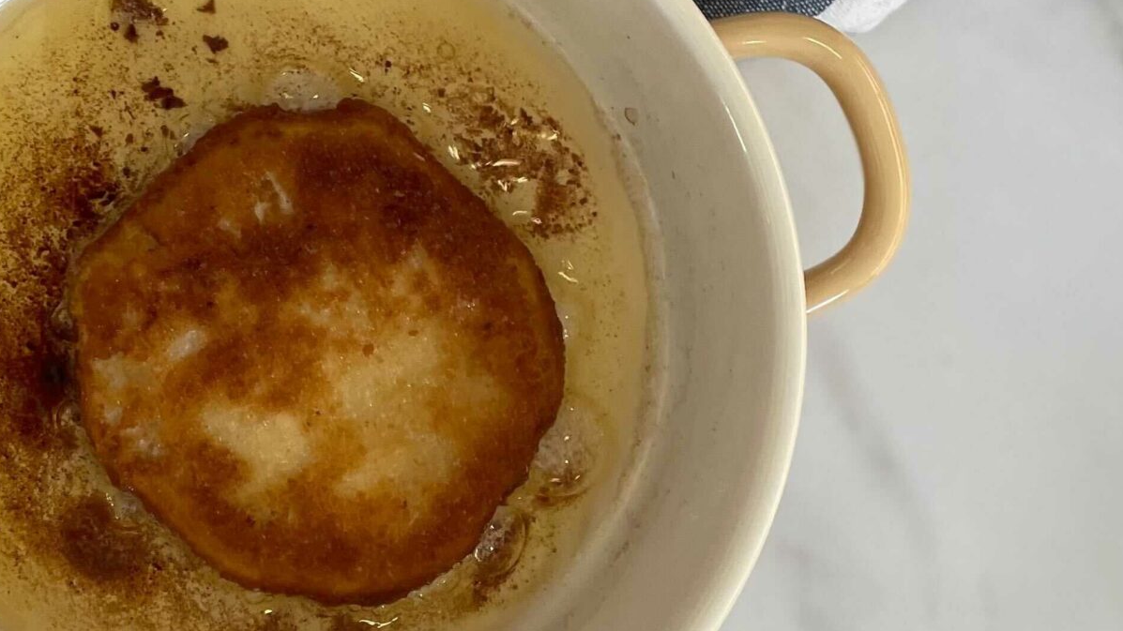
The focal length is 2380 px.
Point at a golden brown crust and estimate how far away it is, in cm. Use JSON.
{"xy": [317, 356], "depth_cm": 57.7}
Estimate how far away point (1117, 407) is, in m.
0.644
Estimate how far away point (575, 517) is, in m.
0.588
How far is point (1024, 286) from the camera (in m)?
0.641
